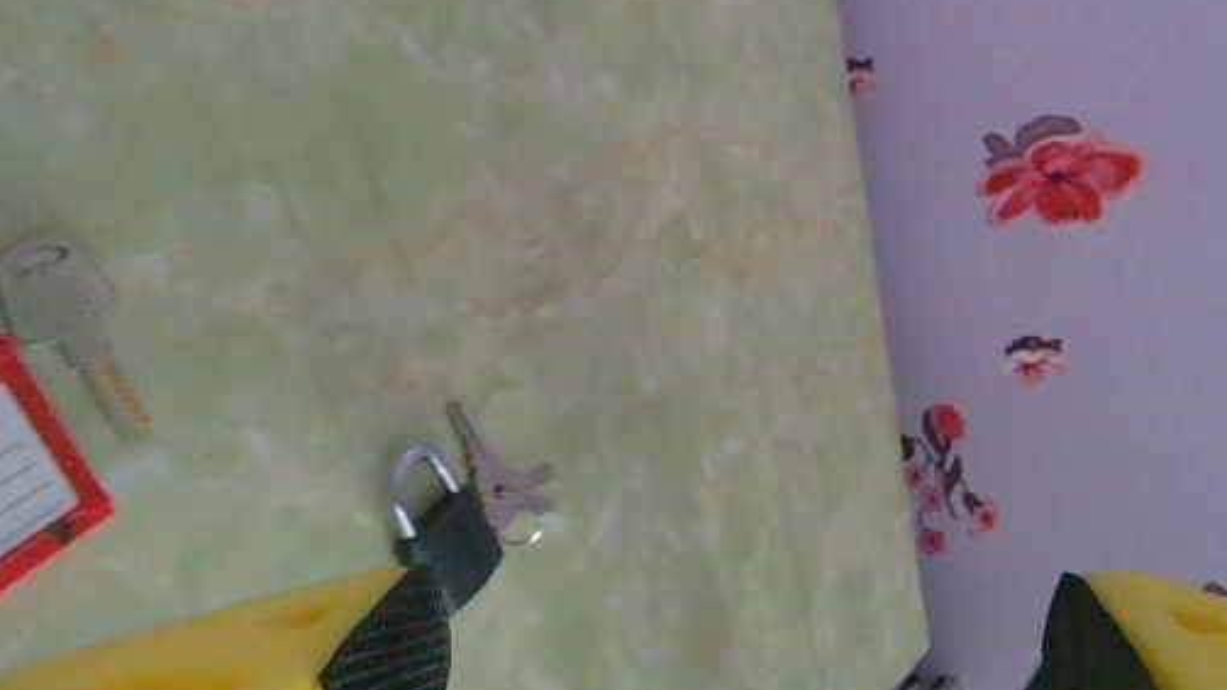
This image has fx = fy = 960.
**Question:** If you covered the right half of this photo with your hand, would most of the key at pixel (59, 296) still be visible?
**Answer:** Yes

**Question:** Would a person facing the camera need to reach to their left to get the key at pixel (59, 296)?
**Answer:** No

